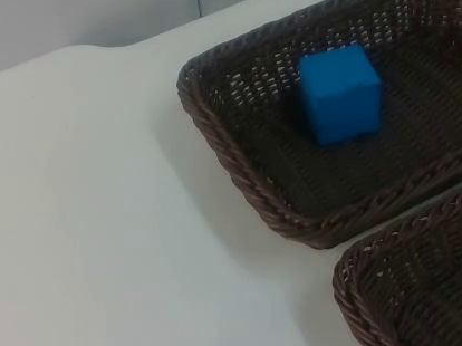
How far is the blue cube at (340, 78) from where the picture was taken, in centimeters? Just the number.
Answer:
51.0
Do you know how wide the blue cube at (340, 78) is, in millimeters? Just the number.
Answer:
60
